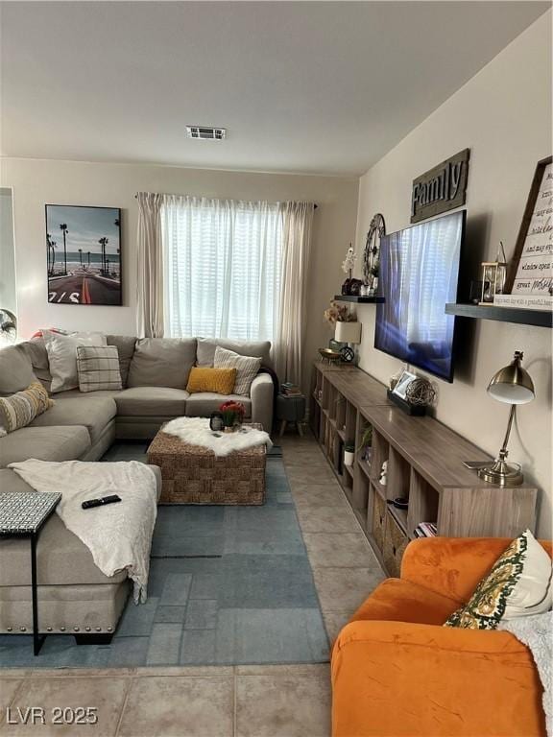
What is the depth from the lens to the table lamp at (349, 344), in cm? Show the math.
Edge pixels: (349, 321), (347, 361)
Real size across the line of sight ~ 37.3 cm
Size in the image = sqrt((349 - 347)**2 + (361 - 321)**2) = 40 px
Focal length ~ 530 px
Distance from the camera = focal length * real size / size in the image = 530 * 37.3 / 40 = 494.2 cm
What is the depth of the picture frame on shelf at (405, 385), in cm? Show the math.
Edge pixels: (410, 372), (398, 397)
Real size across the line of sight ~ 17.0 cm
Size in the image = sqrt((410 - 398)**2 + (397 - 372)**2) = 28 px
Distance from the camera = focal length * real size / size in the image = 530 * 17.0 / 28 = 321.8 cm
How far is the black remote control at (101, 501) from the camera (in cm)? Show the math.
Edge pixels: (81, 506), (120, 497)
Real size across the line of sight ~ 17.6 cm
Size in the image = sqrt((120 - 81)**2 + (506 - 497)**2) = 40 px
Distance from the camera = focal length * real size / size in the image = 530 * 17.6 / 40 = 233.2 cm
